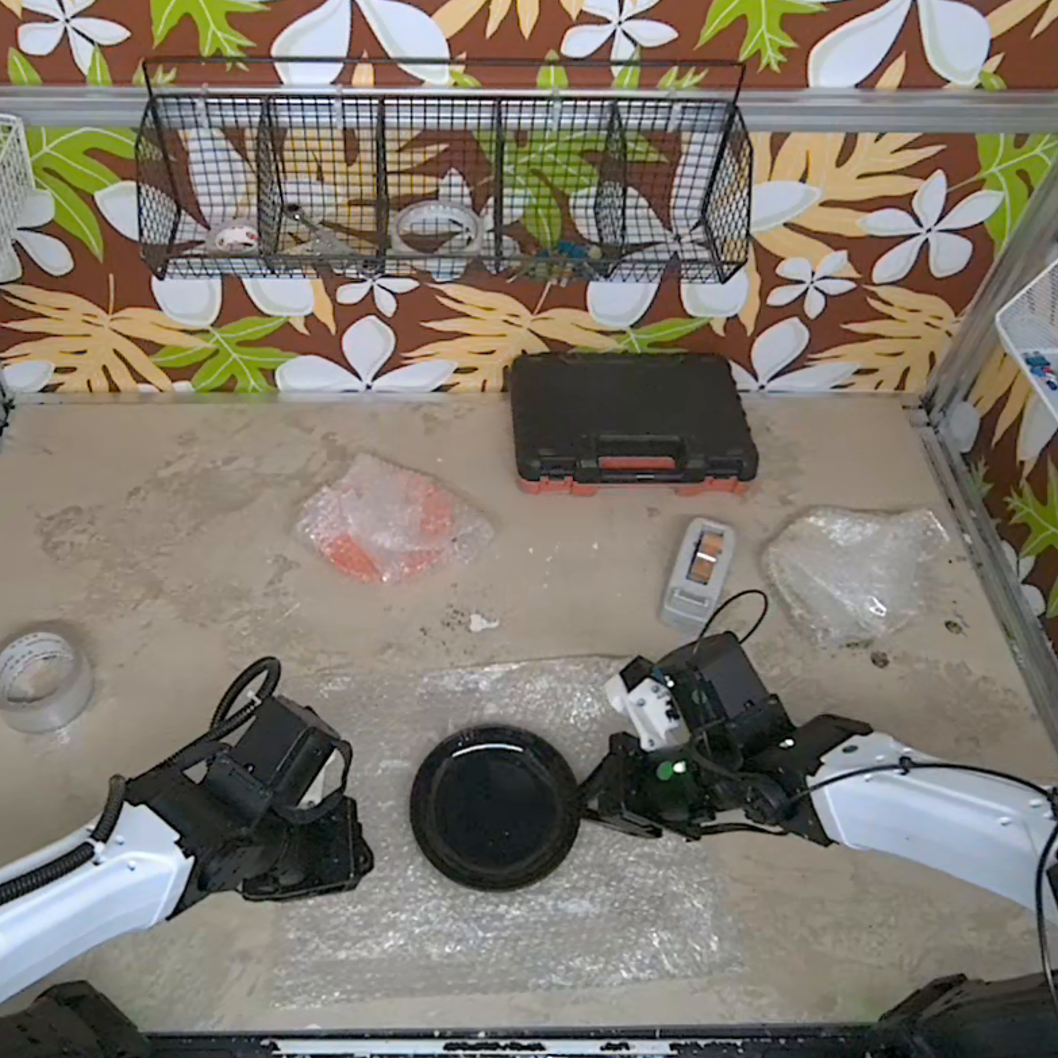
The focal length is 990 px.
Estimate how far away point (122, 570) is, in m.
1.071
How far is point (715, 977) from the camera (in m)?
0.820
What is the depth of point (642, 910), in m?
0.851
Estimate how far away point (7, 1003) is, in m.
0.497
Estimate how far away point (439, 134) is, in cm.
95.2
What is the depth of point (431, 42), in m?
0.913
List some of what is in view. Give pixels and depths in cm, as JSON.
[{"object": "orange plastic plate", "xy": [391, 530], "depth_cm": 103.8}, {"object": "clear bubble wrap sheet", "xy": [379, 519], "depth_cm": 105.3}, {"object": "clear tape roll", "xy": [39, 681], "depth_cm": 98.3}, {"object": "black tool case", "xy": [583, 420], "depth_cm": 117.6}, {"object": "grey tape dispenser", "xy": [699, 574], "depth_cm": 102.0}, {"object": "black wire basket", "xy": [269, 169], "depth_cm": 98.1}]
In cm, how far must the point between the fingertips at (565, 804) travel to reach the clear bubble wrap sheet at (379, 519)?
35.2
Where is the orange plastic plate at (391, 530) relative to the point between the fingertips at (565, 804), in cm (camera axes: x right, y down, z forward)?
-15.8, -23.6, 16.8
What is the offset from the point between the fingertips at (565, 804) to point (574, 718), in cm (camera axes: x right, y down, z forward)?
2.0, -5.9, 7.6
